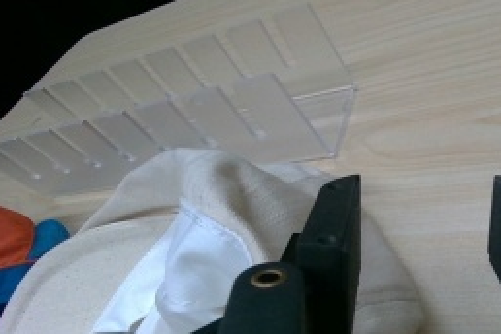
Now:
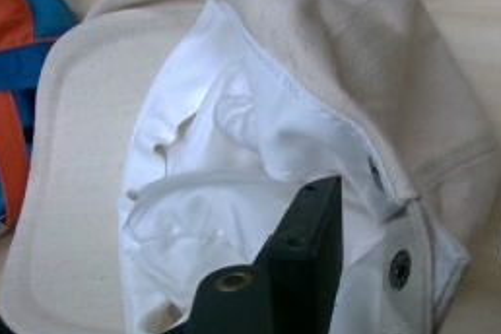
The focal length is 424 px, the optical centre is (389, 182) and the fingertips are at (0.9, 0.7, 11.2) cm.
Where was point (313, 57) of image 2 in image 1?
[224, 201]
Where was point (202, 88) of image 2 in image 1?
[160, 285]
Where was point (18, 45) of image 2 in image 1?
[8, 266]
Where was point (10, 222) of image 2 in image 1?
out of view
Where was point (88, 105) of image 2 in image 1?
[50, 315]
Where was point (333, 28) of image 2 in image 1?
[248, 186]
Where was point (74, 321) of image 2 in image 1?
out of view
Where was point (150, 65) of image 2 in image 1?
[120, 270]
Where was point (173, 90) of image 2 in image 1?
[134, 290]
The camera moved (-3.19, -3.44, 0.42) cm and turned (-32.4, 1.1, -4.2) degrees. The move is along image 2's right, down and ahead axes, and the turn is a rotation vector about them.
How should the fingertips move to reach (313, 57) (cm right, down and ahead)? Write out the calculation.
In image 1: (224, 201)
Lens distortion: small
Corrected for the turn = (224, 201) rotated by (32.4, -1.1, 4.2) degrees = (195, -78)
Disparity in y = -78 - 57 = -135 px
Pixels from centre = -78 - 182 = -260 px
Depth = (focal length · move down - pixels from centre · move ahead) / disparity = (424 · (-3.44) - (-260) · 0.42) / (-135) = (-1458.56 - (-109.2)) / (-135) = -1349.36 / (-135) = 10.0 cm
Right of the camera = (x - centre x) · depth / focal length = (313 - 389) · 10.0 / 424 = -1.8 cm
Down from the camera = (y - centre y) · depth / focal length = (57 - 182) · 10.0 / 424 = -2.9 cm
Offset = (right, down, depth) - fingertips = (-1.8, -2.9, 10.0) - (0.9, 0.7, 11.2) = (-2.7, -3.6, -1.2) cm
Between the fingers? no
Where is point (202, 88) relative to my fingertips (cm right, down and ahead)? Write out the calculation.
In image 1: (160, 285)
Lens distortion: small
Corrected for the turn = (160, 285) rotated by (32.4, -1.1, 4.2) degrees = (142, 19)
Disparity in y = 19 - 88 = -69 px
Pixels from centre = 19 - 182 = -163 px
Depth = (focal length · move down - pixels from centre · move ahead) / disparity = (424 · (-3.44) - (-163) · 0.42) / (-69) = (-1458.56 - (-68.46)) / (-69) = -1390.1 / (-69) = 20.1 cm
Right of the camera = (x - centre x) · depth / focal length = (202 - 389) · 20.1 / 424 = -8.9 cm
Down from the camera = (y - centre y) · depth / focal length = (88 - 182) · 20.1 / 424 = -4.5 cm
Offset = (right, down, depth) - fingertips = (-8.9, -4.5, 20.1) - (0.9, 0.7, 11.2) = (-9.8, -5.2, 8.9) cm
Between the fingers? no
